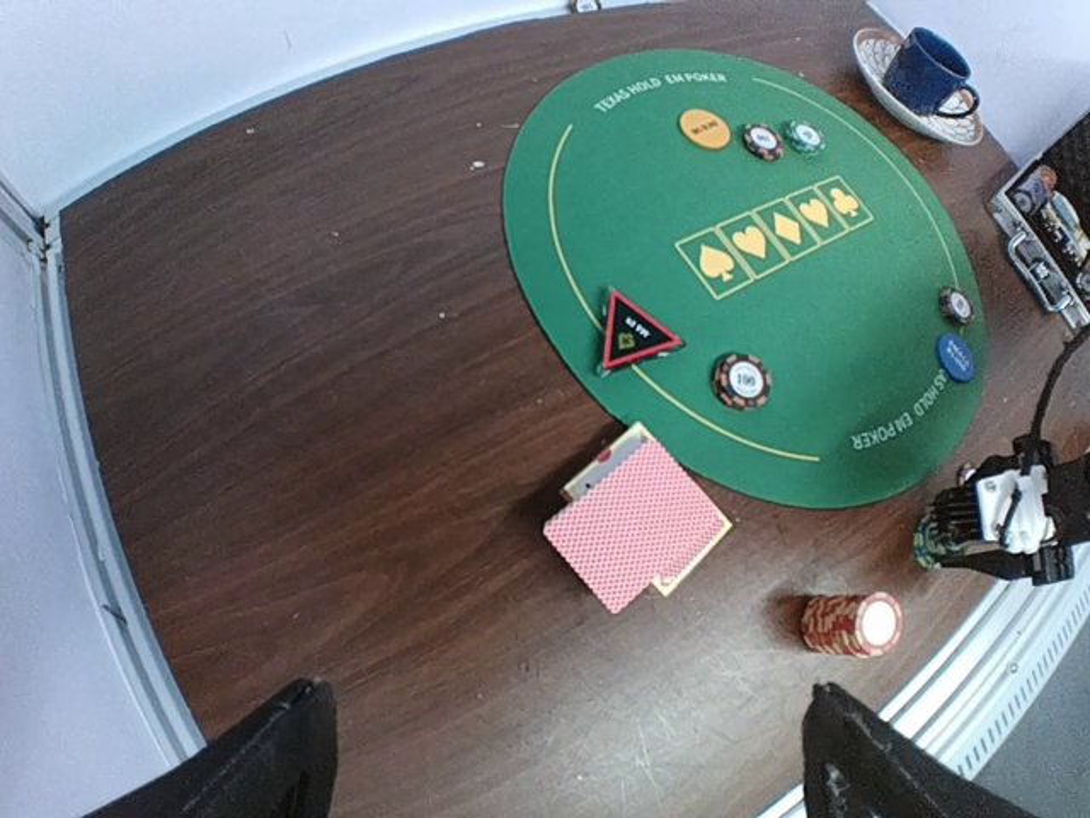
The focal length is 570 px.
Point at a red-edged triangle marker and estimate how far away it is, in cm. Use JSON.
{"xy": [637, 336], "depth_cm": 38.8}
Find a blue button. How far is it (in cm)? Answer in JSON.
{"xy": [956, 357], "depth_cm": 44.1}
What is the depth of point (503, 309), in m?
0.392
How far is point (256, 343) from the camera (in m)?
0.359
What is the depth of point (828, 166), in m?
0.491
